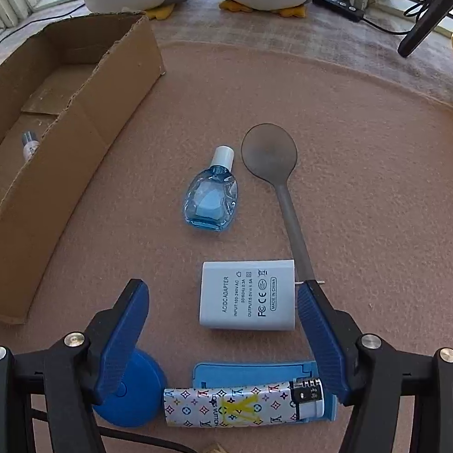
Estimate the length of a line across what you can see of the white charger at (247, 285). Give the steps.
Real size ~ 3.3 cm
Edge pixels: (247, 261), (247, 329)
Size in pixels = 329 - 261 = 68 px
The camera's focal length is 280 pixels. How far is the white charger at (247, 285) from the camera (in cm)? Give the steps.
Depth = focal length * real size / size in pixels = 280 * 3.3 / 68 = 13.6 cm
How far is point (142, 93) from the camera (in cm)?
21.8
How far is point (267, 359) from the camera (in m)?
0.137
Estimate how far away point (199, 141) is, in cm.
19.9
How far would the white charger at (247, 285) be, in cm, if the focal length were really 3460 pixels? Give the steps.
Depth = focal length * real size / size in pixels = 3460 * 3.3 / 68 = 167.9 cm
